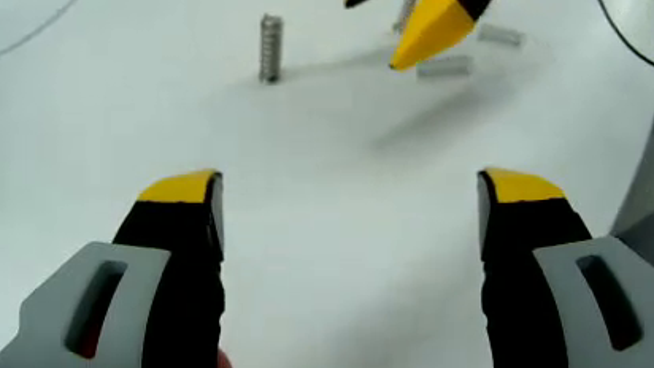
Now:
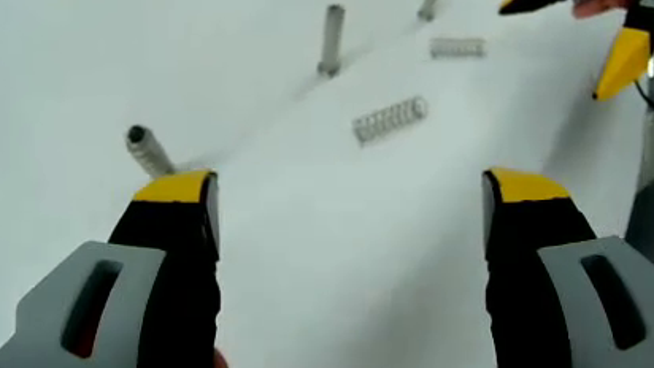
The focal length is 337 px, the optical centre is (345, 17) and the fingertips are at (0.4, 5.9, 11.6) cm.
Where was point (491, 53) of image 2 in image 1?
[525, 45]
